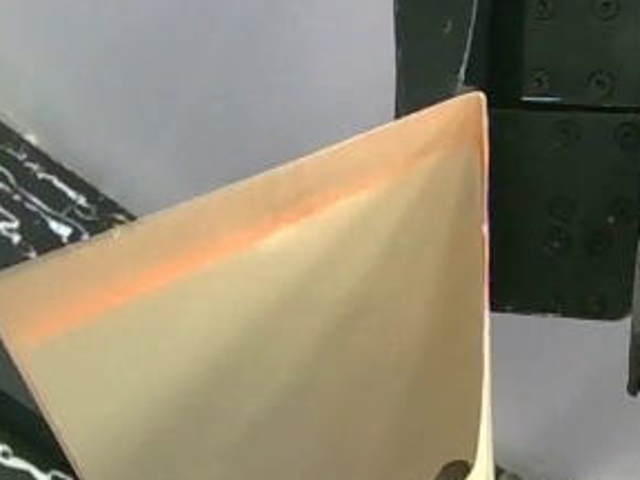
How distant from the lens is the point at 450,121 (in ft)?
0.459

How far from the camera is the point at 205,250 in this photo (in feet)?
0.465

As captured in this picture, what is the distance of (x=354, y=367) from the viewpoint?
0.144 m

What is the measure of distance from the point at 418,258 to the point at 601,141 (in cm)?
10.2

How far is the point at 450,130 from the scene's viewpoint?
0.458 feet

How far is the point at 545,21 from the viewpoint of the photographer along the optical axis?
0.745 feet

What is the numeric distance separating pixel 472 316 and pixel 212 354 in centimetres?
3.9

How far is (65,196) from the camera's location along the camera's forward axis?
0.876 m

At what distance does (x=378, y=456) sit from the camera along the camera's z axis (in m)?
0.146

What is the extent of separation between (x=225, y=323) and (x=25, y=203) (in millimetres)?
736

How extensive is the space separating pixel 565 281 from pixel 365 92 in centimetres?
61.0

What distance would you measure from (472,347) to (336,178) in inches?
1.27

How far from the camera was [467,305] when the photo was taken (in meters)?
0.143

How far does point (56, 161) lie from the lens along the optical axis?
2.972 ft

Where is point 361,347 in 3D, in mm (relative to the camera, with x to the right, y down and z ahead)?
(6, 16, 144)

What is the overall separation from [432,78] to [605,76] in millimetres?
45

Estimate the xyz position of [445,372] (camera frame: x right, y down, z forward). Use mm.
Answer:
(19, 20, 144)

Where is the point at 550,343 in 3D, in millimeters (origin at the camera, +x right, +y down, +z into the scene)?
(210, 93, 859)
